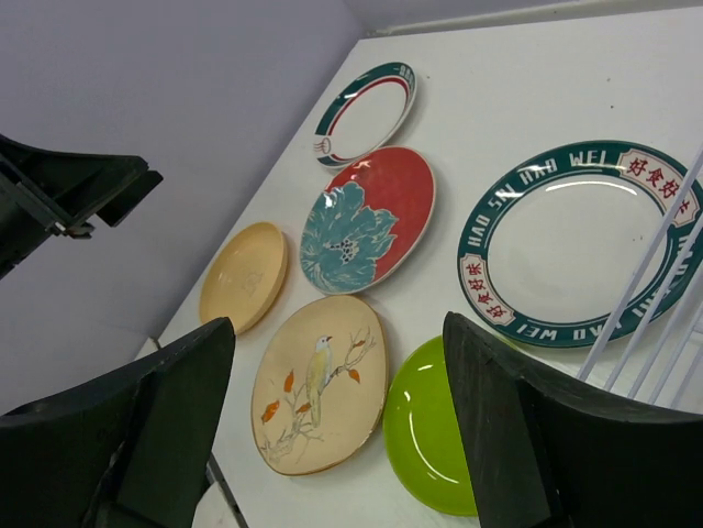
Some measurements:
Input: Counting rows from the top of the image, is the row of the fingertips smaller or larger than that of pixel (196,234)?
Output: larger
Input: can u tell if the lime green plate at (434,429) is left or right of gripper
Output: right
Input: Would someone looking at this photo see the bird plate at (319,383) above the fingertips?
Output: no
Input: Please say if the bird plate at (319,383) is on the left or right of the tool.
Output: left
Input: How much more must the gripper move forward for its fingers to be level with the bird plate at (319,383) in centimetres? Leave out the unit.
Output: 13.6
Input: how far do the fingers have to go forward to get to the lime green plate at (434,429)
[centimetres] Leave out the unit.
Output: 5.5
